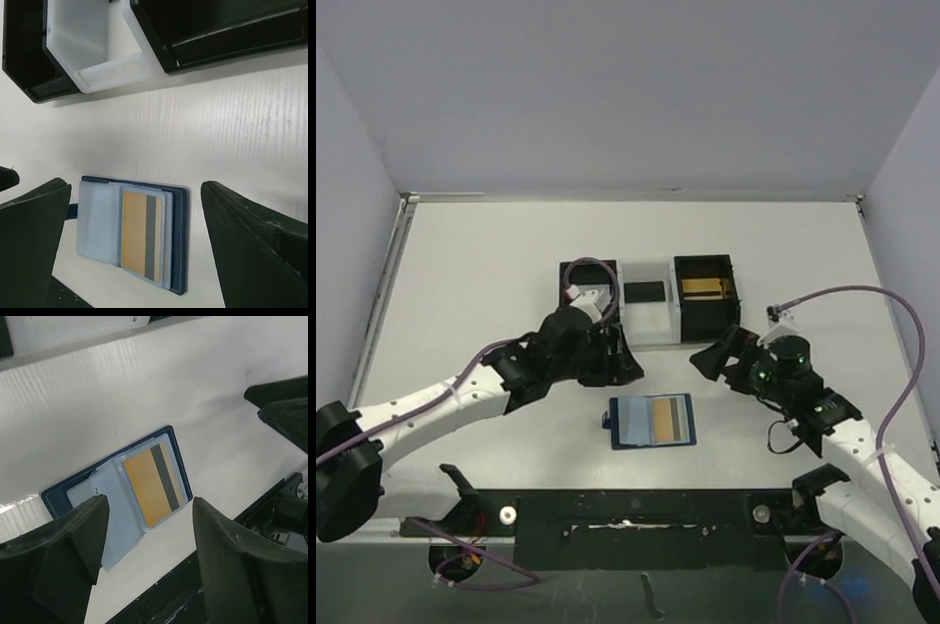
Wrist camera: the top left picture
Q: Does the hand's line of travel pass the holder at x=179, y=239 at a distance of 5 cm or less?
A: nope
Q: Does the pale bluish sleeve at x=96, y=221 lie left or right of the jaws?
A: left
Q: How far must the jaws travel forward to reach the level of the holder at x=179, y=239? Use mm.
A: 10
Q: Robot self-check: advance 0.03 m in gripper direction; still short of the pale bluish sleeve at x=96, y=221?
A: yep
